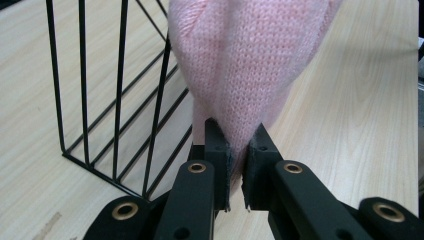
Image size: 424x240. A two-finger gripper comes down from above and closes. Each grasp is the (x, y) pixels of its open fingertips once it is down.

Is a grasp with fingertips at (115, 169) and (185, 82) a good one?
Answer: Yes

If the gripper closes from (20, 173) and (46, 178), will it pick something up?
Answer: No

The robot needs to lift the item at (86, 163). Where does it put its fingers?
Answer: [[105, 188], [128, 143]]

